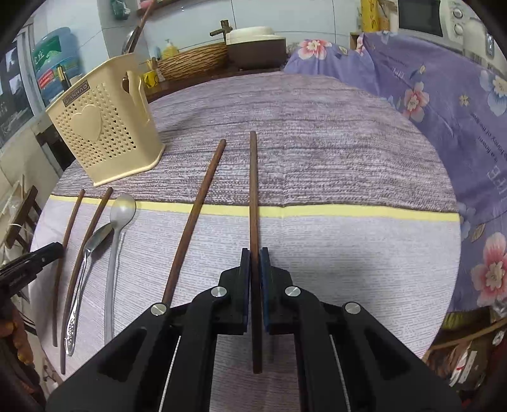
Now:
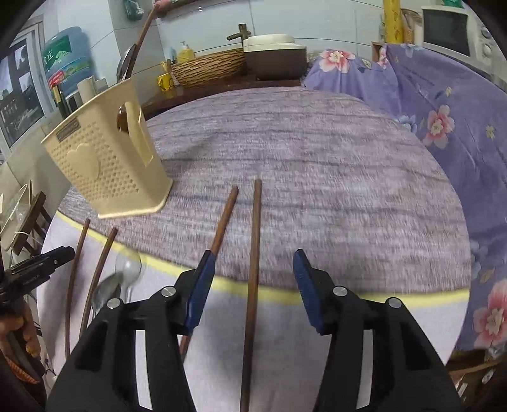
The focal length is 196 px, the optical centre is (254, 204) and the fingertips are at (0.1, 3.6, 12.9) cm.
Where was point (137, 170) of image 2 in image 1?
[136, 126]
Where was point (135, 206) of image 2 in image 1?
[131, 166]
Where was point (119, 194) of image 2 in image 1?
[117, 154]
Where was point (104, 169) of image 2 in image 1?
[106, 128]
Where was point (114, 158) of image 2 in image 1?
[116, 116]
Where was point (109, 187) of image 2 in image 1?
[107, 147]
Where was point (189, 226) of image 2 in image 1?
[182, 172]
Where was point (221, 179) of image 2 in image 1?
[210, 138]
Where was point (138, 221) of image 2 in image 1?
[133, 178]
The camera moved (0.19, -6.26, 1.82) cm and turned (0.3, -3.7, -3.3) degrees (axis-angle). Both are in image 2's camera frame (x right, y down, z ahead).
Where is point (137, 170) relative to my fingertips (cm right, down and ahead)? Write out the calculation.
In image 1: (136, 126)
Lens distortion: too large to triangulate
Depth by eye ≈ 17.9 cm
Right of the camera ≈ -12.4 cm
Down from the camera ≈ -3.7 cm
From the fingertips = (right, down, depth) - fingertips = (-12.4, -3.7, 17.9) - (0.1, 3.6, 12.9) = (-12.5, -7.3, 5.0) cm
Between the fingers? no
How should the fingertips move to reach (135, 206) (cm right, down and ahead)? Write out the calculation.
In image 1: (131, 166)
Lens distortion: too large to triangulate
Depth by eye ≈ 21.4 cm
Right of the camera ≈ -14.9 cm
Down from the camera ≈ 0.2 cm
From the fingertips = (right, down, depth) - fingertips = (-14.9, 0.2, 21.4) - (0.1, 3.6, 12.9) = (-15.0, -3.4, 8.5) cm
Between the fingers? no
